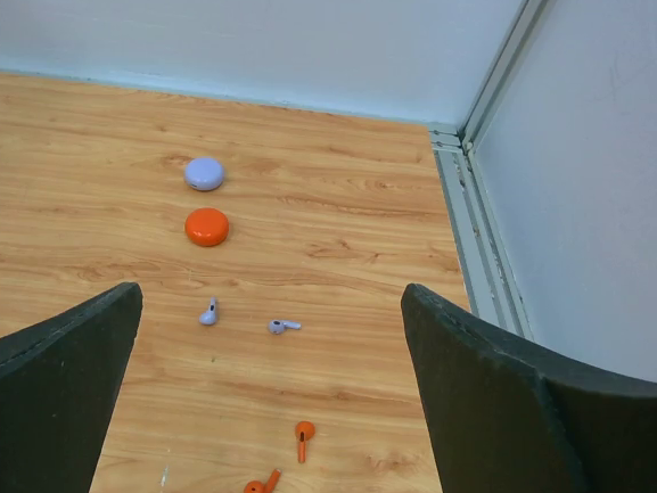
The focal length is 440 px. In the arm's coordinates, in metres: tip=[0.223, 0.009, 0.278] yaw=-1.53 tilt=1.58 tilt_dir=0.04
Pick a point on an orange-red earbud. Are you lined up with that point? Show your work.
Orange-red earbud: pixel (259, 491)
Spot straight below the gripper: (241, 481)
Gap right in the picture ≈ 0.014 m
Gap up in the picture ≈ -0.008 m
Picture right, in the arm's axes = (cos(yaw), sin(yaw)) = (cos(-1.53), sin(-1.53)) = (0.041, -0.999)
Picture up, in the arm's axes = (-sin(yaw), cos(yaw)) = (0.999, 0.041)
Move = gap right × picture right + gap up × picture up = 0.014 × (0.041, -0.999) + (-0.008) × (0.999, 0.041) = (-0.007, -0.014) m
New position = tip + move = (0.223, 0.009) + (-0.007, -0.014) = (0.216, -0.005) m
Distance to move = √((-0.007)² + (-0.014)²) = 0.016 m
Lined up (within 0.02 m)? 0.016 < 0.02, so yes
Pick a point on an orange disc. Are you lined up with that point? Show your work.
Orange disc: pixel (207, 226)
Spot straight below the gripper: (241, 481)
Gap right in the picture ≈ -0.056 m
Gap up in the picture ≈ 0.251 m
Picture right, in the arm's axes = (cos(yaw), sin(yaw)) = (cos(-1.53), sin(-1.53)) = (0.041, -0.999)
Picture up, in the arm's axes = (-sin(yaw), cos(yaw)) = (0.999, 0.041)
Move = gap right × picture right + gap up × picture up = -0.056 × (0.041, -0.999) + 0.251 × (0.999, 0.041) = (0.248, 0.066) m
New position = tip + move = (0.223, 0.009) + (0.248, 0.066) = (0.471, 0.075) m
Distance to move = √(0.248² + 0.066²) = 0.257 m
Lined up (within 0.02 m)? 0.257 ≥ 0.02, so no
